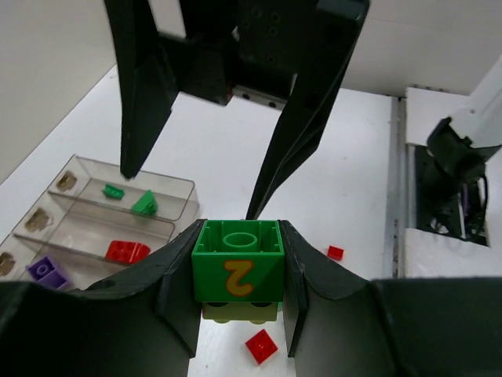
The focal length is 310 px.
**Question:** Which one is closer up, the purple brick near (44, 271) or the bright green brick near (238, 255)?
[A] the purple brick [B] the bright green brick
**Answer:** B

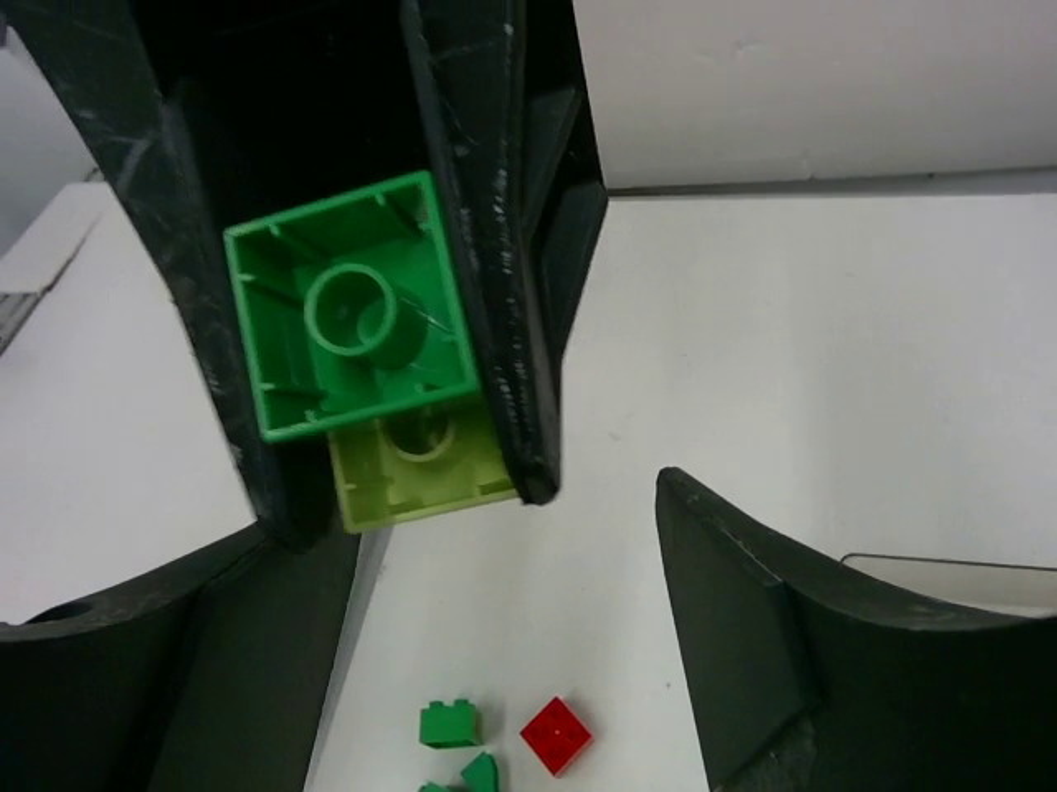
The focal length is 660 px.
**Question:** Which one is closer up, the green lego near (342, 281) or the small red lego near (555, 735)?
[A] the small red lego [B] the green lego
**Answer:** B

